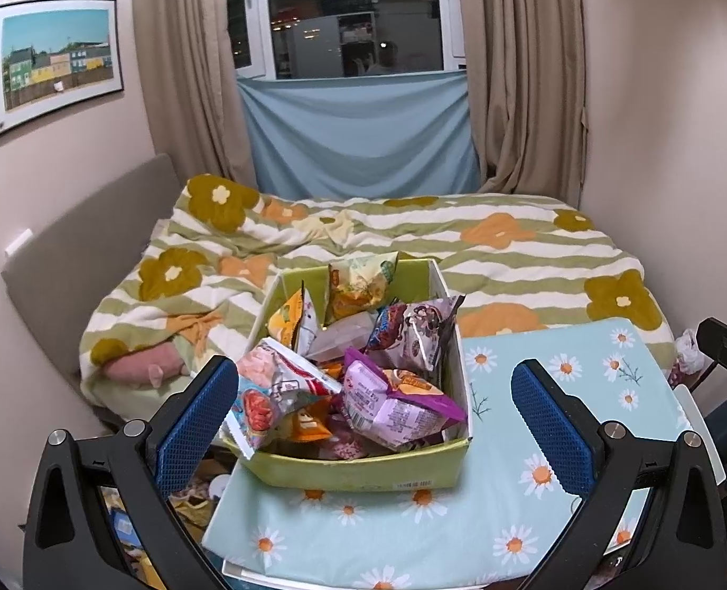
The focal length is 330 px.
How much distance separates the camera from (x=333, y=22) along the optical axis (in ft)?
4.131

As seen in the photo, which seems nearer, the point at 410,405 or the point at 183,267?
the point at 410,405

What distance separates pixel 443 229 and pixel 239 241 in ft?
2.473

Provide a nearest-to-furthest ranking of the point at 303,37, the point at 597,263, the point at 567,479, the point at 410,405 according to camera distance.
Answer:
the point at 567,479 < the point at 410,405 < the point at 597,263 < the point at 303,37

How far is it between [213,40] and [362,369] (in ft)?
5.195

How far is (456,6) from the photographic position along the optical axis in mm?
1135

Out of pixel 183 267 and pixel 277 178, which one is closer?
pixel 183 267

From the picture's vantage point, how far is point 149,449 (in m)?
0.065

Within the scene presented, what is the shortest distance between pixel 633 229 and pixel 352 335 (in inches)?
53.06

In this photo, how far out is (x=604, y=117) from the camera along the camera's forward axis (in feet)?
3.363

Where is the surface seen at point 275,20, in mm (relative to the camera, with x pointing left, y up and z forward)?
(493, 1446, 1231)

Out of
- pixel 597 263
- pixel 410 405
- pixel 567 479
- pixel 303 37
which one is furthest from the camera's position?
pixel 303 37

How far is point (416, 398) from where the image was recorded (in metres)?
0.292

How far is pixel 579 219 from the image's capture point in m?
1.118

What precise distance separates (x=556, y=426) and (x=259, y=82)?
1.741 meters

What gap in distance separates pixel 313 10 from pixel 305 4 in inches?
2.52

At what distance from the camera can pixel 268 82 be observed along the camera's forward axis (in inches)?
51.51

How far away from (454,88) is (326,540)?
1.710m

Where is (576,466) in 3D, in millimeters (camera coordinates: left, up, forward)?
(-57, -49, 66)

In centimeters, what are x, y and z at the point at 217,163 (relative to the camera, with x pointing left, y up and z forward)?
(73.3, 64.2, 141.7)

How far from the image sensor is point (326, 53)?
1.353 m

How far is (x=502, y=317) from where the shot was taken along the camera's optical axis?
768 mm

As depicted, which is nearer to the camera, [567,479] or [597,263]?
[567,479]
